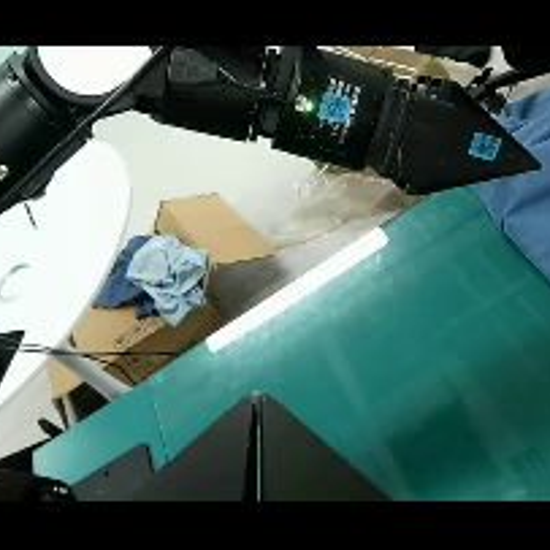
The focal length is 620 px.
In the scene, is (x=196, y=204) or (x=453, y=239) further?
(x=196, y=204)

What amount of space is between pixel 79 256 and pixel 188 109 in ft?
2.63

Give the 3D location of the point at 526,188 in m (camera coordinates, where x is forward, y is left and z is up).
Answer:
(0.612, -0.235, 0.081)

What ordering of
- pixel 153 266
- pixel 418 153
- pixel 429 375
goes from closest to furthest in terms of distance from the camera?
pixel 418 153, pixel 429 375, pixel 153 266

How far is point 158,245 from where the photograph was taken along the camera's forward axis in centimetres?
180.8

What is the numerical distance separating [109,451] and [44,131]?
460 millimetres

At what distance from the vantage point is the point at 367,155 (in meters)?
0.34

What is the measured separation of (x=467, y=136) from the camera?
0.33 m

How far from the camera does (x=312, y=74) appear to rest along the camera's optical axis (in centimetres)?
32.7

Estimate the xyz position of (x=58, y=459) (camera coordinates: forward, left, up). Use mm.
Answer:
(728, 263, -224)

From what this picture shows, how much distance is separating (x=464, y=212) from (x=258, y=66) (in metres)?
0.42

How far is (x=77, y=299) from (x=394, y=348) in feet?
1.91

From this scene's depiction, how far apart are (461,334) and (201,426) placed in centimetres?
28.0

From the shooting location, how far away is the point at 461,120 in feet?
1.08

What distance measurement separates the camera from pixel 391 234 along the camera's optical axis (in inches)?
28.36

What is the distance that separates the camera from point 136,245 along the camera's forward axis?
189.2 centimetres

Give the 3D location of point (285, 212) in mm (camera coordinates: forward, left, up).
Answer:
(2089, -35, 207)

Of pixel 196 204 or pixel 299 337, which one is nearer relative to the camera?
pixel 299 337

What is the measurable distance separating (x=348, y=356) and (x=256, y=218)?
1.53 meters

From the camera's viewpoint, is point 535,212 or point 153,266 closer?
point 535,212

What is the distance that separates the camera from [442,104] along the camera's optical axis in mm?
327

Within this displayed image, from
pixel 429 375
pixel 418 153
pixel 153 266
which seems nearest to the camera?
pixel 418 153

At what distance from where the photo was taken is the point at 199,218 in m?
1.97
